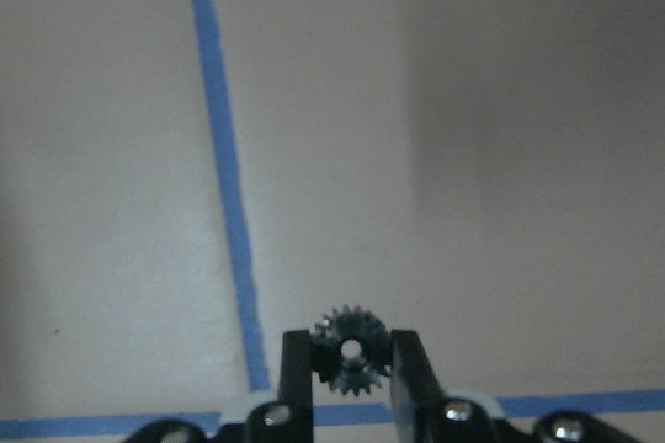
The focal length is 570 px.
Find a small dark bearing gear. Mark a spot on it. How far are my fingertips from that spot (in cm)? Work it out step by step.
Where the fingertips would meet: pixel (350, 368), depth ≈ 16.0 cm
Small dark bearing gear: pixel (350, 340), depth ≈ 14.9 cm
Ahead = object depth - fingertip depth = 14.9 - 16.0 = -1.1 cm
Right of the fingertips ≈ -0.1 cm
Down from the fingertips ≈ -1.1 cm
Straight-line distance = sqrt(ahead^2 + right^2 + down^2) = sqrt((-1.1)^2 + (-0.1)^2 + (-1.1)^2) = 1.6 cm
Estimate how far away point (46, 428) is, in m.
0.28
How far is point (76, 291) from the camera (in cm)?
26.3
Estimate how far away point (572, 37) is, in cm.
22.2
